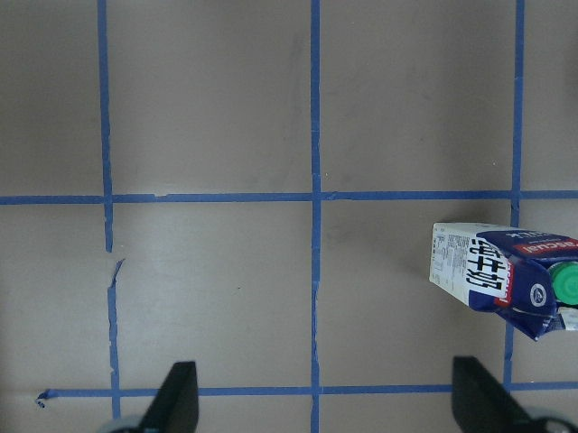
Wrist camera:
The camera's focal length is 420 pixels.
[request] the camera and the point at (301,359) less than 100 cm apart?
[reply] yes
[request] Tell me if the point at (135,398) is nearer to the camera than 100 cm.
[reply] yes
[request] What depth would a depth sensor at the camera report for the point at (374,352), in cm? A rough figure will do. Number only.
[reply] 51
